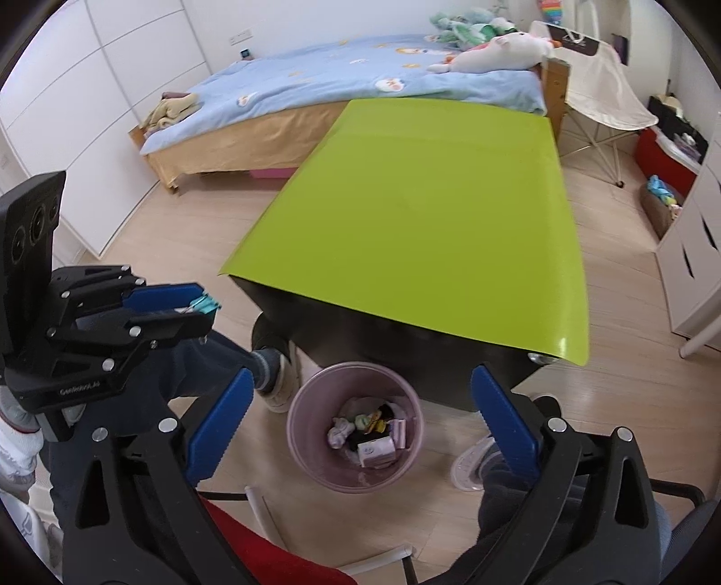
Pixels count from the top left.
estimated depth of the desk at x=419, y=215 - 0.33 metres
estimated depth of point x=190, y=180 - 1.45 metres
estimated depth of point x=241, y=110 - 0.76 metres
estimated depth of the pink bin at x=356, y=434 - 0.52 metres
estimated depth of point x=461, y=304 - 0.26 metres
estimated depth of point x=406, y=256 - 0.30 metres
Distance (the pink bin at x=356, y=434, the desk at x=419, y=215) - 0.44 metres
depth at point x=230, y=193 - 1.21 metres
